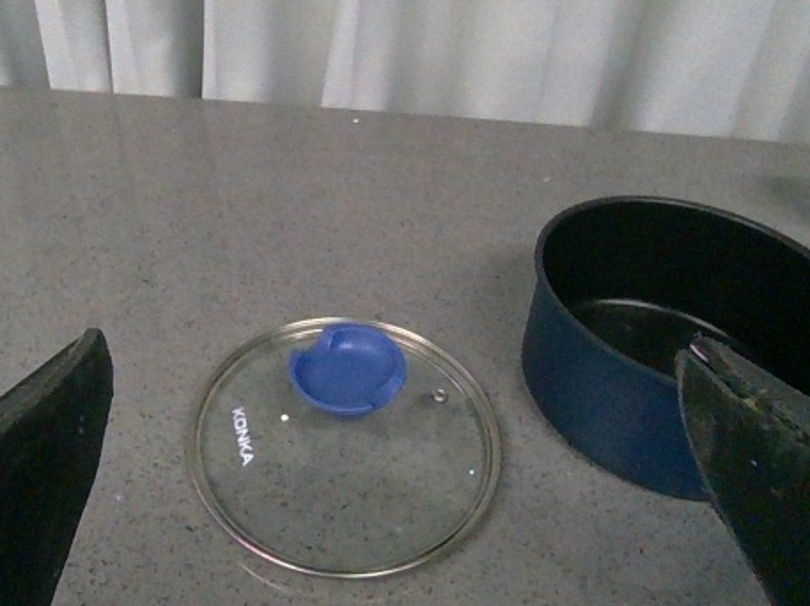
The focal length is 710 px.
Question: If the pot @ [640, 275] were knocked straight sideways toward the farther of the photo's left and right edges, which edge would it head for, right or left?
Answer: left

Question: Measuring sideways from the pot @ [640, 275], which edge of the frame, left or right, could a ruler reach only in the longest distance?
Answer: left

